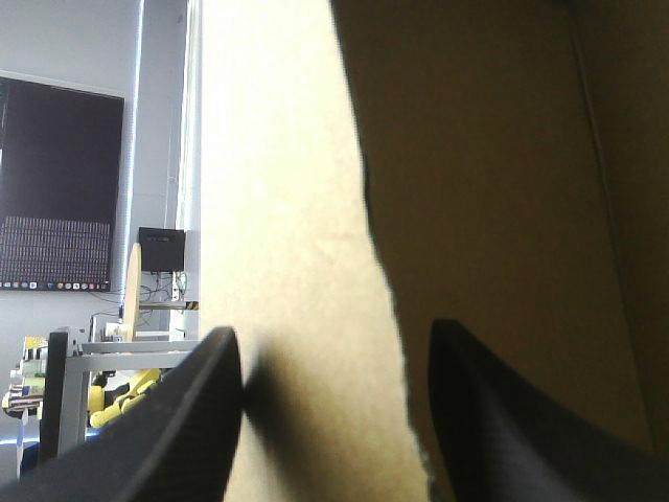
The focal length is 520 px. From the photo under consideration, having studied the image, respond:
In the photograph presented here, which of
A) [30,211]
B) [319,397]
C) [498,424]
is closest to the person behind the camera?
[498,424]

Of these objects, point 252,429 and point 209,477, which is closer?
point 209,477

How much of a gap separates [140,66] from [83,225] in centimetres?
124.1

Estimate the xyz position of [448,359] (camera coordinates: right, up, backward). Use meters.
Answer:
(0.023, -0.027, -0.103)

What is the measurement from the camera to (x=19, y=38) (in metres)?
3.535

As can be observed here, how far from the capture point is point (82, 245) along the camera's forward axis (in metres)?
3.606

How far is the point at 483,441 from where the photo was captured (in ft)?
0.279

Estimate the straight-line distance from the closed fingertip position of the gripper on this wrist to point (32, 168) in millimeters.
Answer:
3957

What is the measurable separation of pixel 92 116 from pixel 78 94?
0.171m

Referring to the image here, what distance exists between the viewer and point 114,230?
145.77 inches

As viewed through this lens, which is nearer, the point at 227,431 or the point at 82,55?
the point at 227,431

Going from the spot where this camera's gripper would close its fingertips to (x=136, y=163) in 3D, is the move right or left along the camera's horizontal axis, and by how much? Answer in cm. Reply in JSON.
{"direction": "left", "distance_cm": 142.0}

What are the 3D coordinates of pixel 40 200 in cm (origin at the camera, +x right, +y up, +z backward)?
(-195.2, 16.9, -351.5)

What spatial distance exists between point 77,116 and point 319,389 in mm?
4036

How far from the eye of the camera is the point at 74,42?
3.682 m

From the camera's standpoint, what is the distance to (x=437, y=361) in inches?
4.32

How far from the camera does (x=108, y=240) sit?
12.069ft

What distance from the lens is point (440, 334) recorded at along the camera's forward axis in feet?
0.356

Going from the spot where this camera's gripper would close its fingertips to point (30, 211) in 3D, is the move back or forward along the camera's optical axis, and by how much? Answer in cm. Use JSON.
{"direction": "forward", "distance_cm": 336.8}

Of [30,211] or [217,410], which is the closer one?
[217,410]

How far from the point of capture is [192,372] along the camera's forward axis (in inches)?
3.65

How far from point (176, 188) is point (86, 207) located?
624 millimetres

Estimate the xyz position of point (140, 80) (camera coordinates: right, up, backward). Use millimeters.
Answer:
(-1403, 1077, -3852)

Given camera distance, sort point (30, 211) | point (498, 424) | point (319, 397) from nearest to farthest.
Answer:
1. point (498, 424)
2. point (319, 397)
3. point (30, 211)

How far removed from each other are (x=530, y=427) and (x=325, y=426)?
0.146ft

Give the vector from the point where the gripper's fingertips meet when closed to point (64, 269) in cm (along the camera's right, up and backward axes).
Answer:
(-181.3, -26.9, -343.4)

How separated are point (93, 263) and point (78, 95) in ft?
3.873
